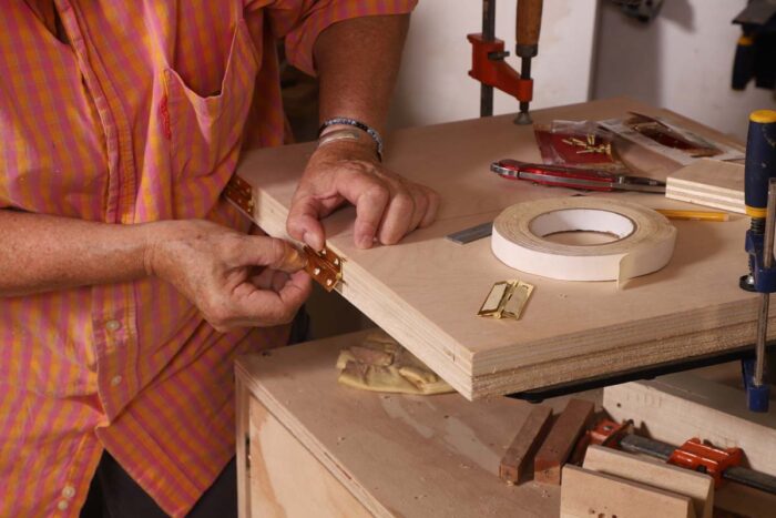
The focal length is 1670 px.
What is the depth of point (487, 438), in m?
1.657
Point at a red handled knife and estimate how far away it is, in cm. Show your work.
Position in the image: (574, 176)
Endpoints: (490, 168), (663, 188)
Span in the image = √((663 − 490)² + (188 − 168)²) = 174 px
True span ≈ 17.2 cm
Distance from the camera = focal length × true span / span in the image = 1670 × 17.2 / 174 = 165.1 cm
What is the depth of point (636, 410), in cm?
160.9
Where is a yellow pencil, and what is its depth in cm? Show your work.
Position in the image: (694, 215)
Endpoints: (655, 210), (729, 216)
Span in the image = √((729 − 655)² + (216 − 210)²) = 74 px
True span ≈ 6.9 cm
Distance from the camera = focal length × true span / span in the image = 1670 × 6.9 / 74 = 155.7 cm
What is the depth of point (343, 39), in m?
1.872
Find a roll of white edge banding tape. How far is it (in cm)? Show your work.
Position in the image: (582, 261)
Endpoints: (493, 236), (675, 241)
Span in the image = √((675 − 493)² + (241 − 236)²) = 182 px
True span ≈ 15.9 cm
Distance from the camera = focal length × true span / span in the image = 1670 × 15.9 / 182 = 145.9 cm
